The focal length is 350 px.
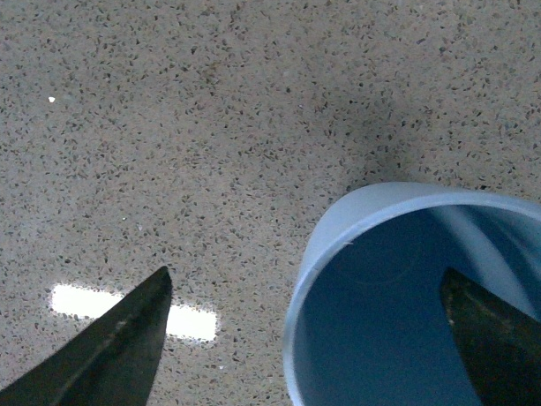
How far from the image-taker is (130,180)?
18.8 centimetres

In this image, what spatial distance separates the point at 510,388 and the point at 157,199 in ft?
0.538

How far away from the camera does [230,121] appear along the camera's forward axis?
179mm

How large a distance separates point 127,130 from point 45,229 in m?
0.076

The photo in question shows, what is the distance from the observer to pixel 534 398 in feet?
0.227

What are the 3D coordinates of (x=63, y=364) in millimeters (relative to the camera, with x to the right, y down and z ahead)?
(-37, 29, 63)

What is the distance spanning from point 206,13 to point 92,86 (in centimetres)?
7.1

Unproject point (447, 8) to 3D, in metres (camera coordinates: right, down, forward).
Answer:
(0.083, -0.091, 0.165)

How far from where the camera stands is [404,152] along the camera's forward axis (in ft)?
0.565

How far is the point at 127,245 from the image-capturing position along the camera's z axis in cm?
19.2

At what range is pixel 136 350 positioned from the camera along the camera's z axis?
0.078 m

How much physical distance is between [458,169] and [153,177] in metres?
0.154

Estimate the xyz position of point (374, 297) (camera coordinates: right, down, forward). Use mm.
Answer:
(52, 47, 175)

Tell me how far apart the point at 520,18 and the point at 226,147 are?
150mm

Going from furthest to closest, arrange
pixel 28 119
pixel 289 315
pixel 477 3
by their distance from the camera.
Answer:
pixel 28 119, pixel 477 3, pixel 289 315

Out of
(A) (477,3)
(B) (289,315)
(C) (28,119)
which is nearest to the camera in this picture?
(B) (289,315)

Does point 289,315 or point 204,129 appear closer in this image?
point 289,315

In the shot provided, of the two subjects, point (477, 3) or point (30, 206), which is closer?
point (477, 3)

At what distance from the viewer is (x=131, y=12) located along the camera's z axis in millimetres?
179

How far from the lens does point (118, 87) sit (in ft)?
0.602

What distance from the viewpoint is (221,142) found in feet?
0.592

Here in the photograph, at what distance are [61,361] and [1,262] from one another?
7.17 inches
